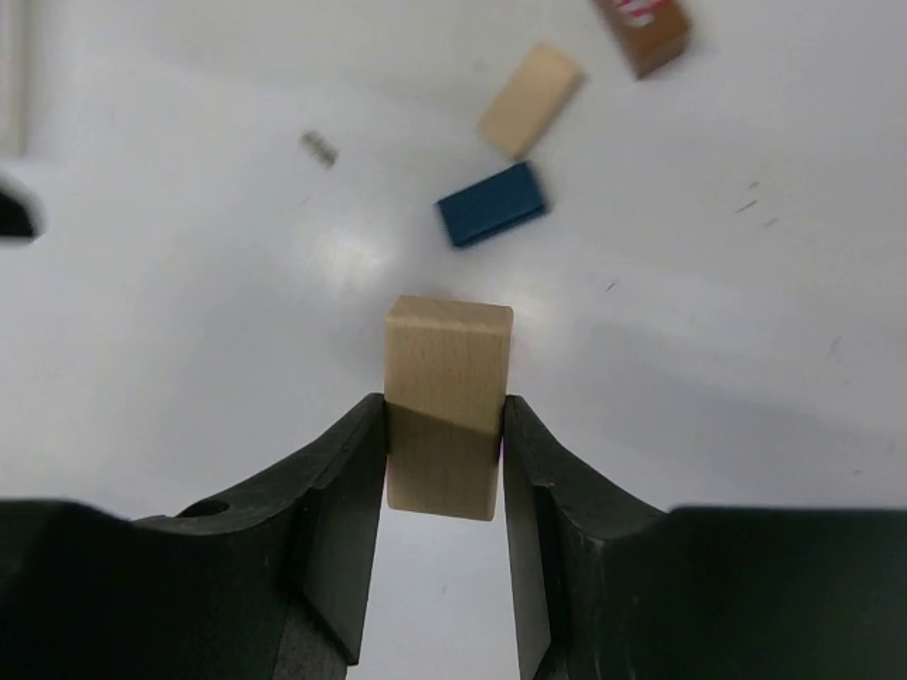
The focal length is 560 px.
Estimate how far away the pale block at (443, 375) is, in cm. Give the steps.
True size ≈ 5.6 cm
Edge pixels: (431, 513), (451, 300)
Size in the image = √((451 − 431)² + (513 − 300)²) = 214 px
Depth = focal length × true size ÷ size in the image = 560 × 5.6 ÷ 214 = 14.7 cm
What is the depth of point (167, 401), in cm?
39.6
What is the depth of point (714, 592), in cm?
3.0
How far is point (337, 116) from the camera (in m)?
0.353
